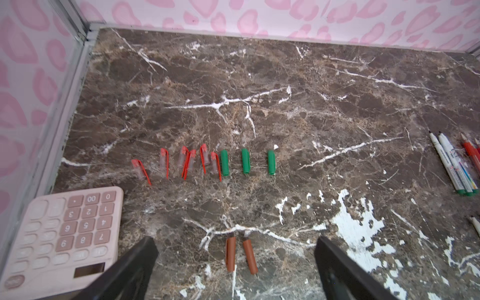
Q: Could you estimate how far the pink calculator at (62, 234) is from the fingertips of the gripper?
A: 26.1 centimetres
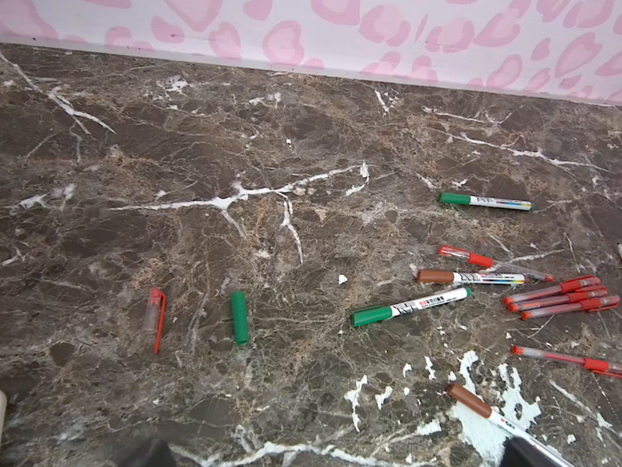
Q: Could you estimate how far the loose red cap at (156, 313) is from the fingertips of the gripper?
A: 24.4 centimetres
